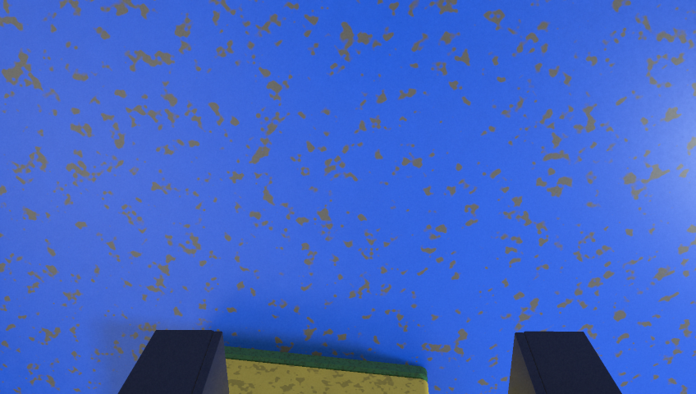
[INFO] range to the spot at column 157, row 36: 19.4 centimetres.
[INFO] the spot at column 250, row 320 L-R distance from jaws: Left by 4.1 centimetres.
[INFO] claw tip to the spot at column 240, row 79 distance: 12.2 centimetres.
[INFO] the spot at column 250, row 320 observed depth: 23.6 centimetres.
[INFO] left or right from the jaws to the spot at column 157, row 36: Left.
